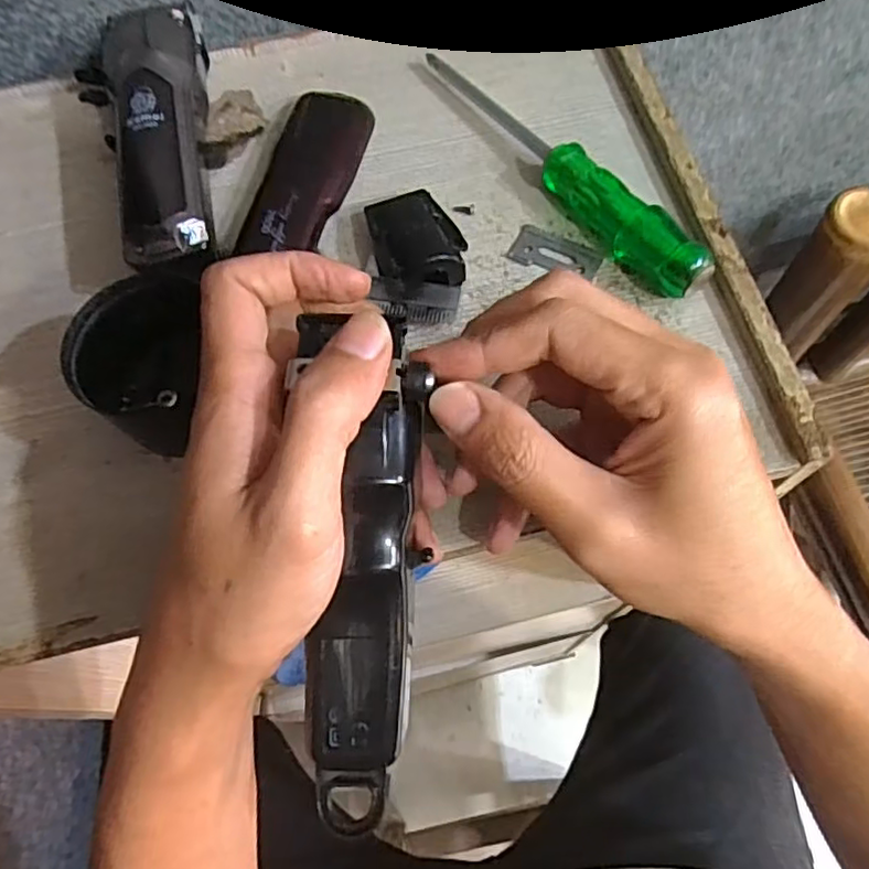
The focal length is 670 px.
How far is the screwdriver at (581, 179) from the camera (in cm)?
32.1
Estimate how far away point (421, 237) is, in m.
0.30
